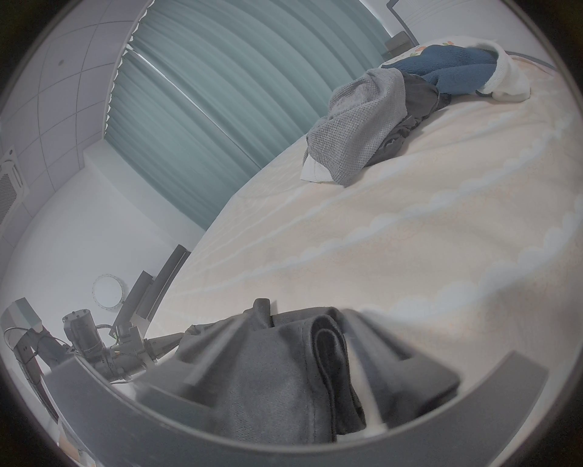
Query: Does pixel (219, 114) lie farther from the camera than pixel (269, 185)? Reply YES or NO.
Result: YES.
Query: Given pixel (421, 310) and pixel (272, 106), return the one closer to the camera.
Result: Pixel (421, 310), I think.
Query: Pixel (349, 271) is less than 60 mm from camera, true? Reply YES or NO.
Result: NO.
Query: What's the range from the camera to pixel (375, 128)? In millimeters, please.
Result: 155 mm or so.
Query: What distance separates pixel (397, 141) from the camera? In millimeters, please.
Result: It's about 158 mm away.
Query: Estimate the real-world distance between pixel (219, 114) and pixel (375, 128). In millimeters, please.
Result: Roughly 1692 mm in a straight line.
